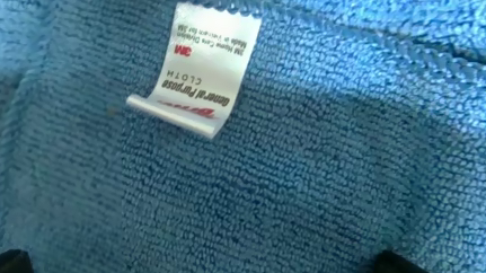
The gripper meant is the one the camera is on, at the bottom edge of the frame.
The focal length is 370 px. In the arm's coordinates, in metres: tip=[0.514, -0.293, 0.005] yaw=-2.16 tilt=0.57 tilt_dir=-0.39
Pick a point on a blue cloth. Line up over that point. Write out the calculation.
Blue cloth: at (205, 240)
Where the gripper would land: (193, 270)
Gap right in the picture ≈ 0.004 m
Gap up in the picture ≈ 0.009 m
Picture right, in the arm's axes = (cos(yaw), sin(yaw)) = (cos(-2.16), sin(-2.16)) = (-0.556, -0.831)
Picture up, in the arm's axes = (-sin(yaw), cos(yaw)) = (0.831, -0.556)
Move = gap right · picture right + gap up · picture up = 0.004 · (-0.556, -0.831) + 0.009 · (0.831, -0.556) = (0.005, -0.008) m
New position = tip + move = (0.514, -0.293) + (0.005, -0.008) = (0.519, -0.301) m
Length of the move = √(0.005² + (-0.008)²) = 0.009 m
Lined up to begin with (within 0.02 m)? 0.009 < 0.02, so yes
